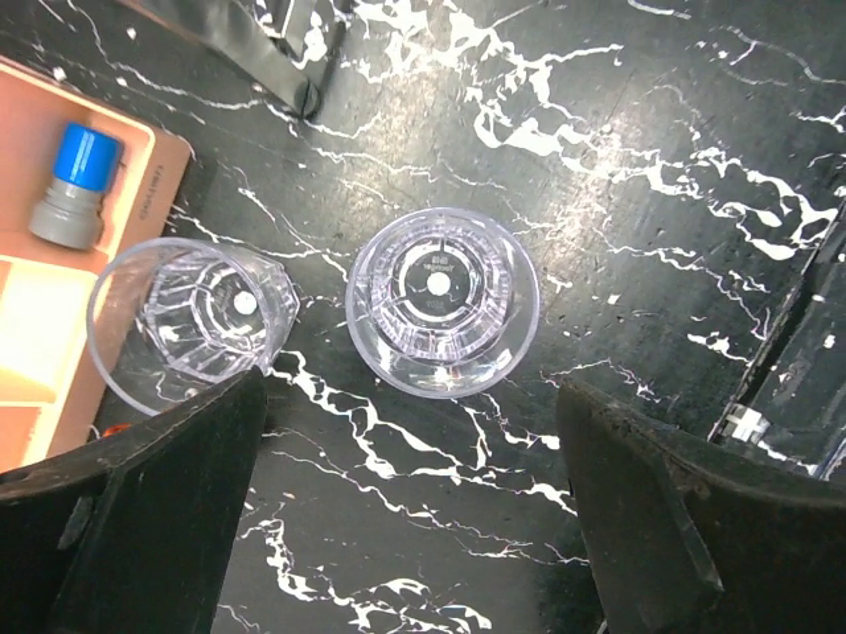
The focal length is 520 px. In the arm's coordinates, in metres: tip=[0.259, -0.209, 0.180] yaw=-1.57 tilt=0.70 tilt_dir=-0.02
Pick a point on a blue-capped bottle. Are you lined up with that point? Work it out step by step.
Blue-capped bottle: pixel (78, 177)
Where the gripper would land, going straight down: (408, 306)
Gap right in the picture ≈ -0.177 m
Gap up in the picture ≈ 0.073 m
Picture right, in the arm's axes = (cos(yaw), sin(yaw)) = (cos(-1.57), sin(-1.57)) = (0.001, -1.000)
Picture up, in the arm's axes = (-sin(yaw), cos(yaw)) = (1.000, 0.001)
Move = gap right · picture right + gap up · picture up = -0.177 · (0.001, -1.000) + 0.073 · (1.000, 0.001) = (0.073, 0.177) m
Target = tip + move = (0.259, -0.209) + (0.073, 0.177) = (0.332, -0.032) m
Length of the move = √(0.073² + 0.177²) = 0.191 m
Lined up (within 0.02 m)? 0.191 ≥ 0.02, so no
